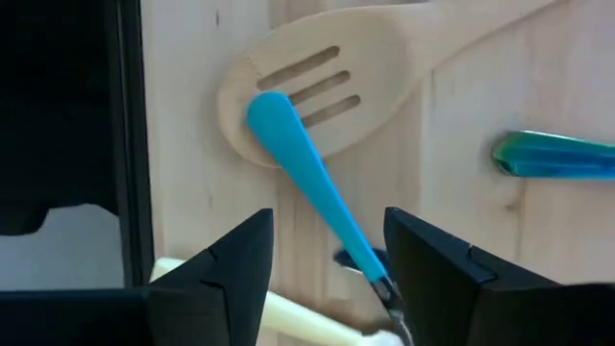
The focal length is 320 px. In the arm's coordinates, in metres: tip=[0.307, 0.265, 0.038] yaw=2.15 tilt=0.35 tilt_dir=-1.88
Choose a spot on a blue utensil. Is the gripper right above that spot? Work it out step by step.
Blue utensil: at (312, 197)
Where the gripper would land: (346, 204)
Error right in the image: about -0.016 m
Error up in the image: about 0.003 m
Image right, in the arm's axes = (cos(yaw), sin(yaw)) = (cos(2.15), sin(2.15)) = (-0.547, 0.837)
Image up, in the arm's axes = (-sin(yaw), cos(yaw)) = (-0.837, -0.547)
Move = error right * image right + error up * image up = -0.016 * (-0.547, 0.837) + 0.003 * (-0.837, -0.547) = (0.006, -0.015) m
Goal = tip + move = (0.307, 0.265) + (0.006, -0.015) = (0.313, 0.250) m
Length of the move = sqrt(0.006^2 + (-0.015)^2) = 0.016 m
Lined up (within 0.02 m)? 0.016 < 0.02, so yes
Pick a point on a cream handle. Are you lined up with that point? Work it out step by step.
Cream handle: at (288, 312)
Where the gripper would land: (346, 204)
Error right in the image: about -0.027 m
Error up in the image: about -0.056 m
Image right, in the arm's axes = (cos(yaw), sin(yaw)) = (cos(2.15), sin(2.15)) = (-0.547, 0.837)
Image up, in the arm's axes = (-sin(yaw), cos(yaw)) = (-0.837, -0.547)
Move = error right * image right + error up * image up = -0.027 * (-0.547, 0.837) + (-0.056) * (-0.837, -0.547) = (0.062, 0.008) m
Goal = tip + move = (0.307, 0.265) + (0.062, 0.008) = (0.369, 0.273) m
Length of the move = sqrt(0.062^2 + 0.008^2) = 0.063 m
Lined up (within 0.02 m)? 0.063 >= 0.02, so no
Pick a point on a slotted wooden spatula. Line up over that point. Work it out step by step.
Slotted wooden spatula: at (318, 83)
Where the gripper would land: (346, 204)
Error right in the image: about -0.015 m
Error up in the image: about 0.056 m
Image right, in the arm's axes = (cos(yaw), sin(yaw)) = (cos(2.15), sin(2.15)) = (-0.547, 0.837)
Image up, in the arm's axes = (-sin(yaw), cos(yaw)) = (-0.837, -0.547)
Move = error right * image right + error up * image up = -0.015 * (-0.547, 0.837) + 0.056 * (-0.837, -0.547) = (-0.039, -0.043) m
Goal = tip + move = (0.307, 0.265) + (-0.039, -0.043) = (0.268, 0.222) m
Length of the move = sqrt((-0.039)^2 + (-0.043)^2) = 0.058 m
Already lined up (within 0.02 m)? 0.058 >= 0.02, so no
